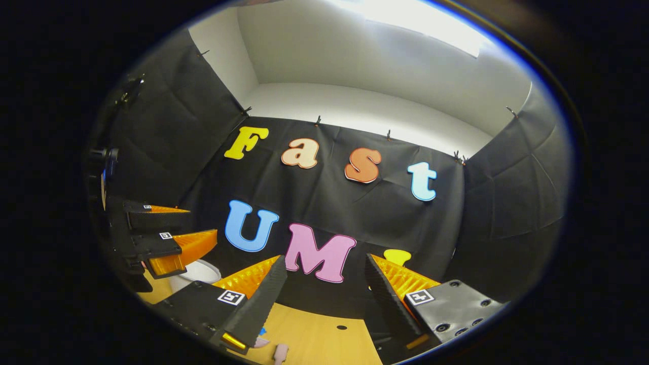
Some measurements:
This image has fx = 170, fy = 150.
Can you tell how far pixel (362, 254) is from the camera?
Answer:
89.2 centimeters.
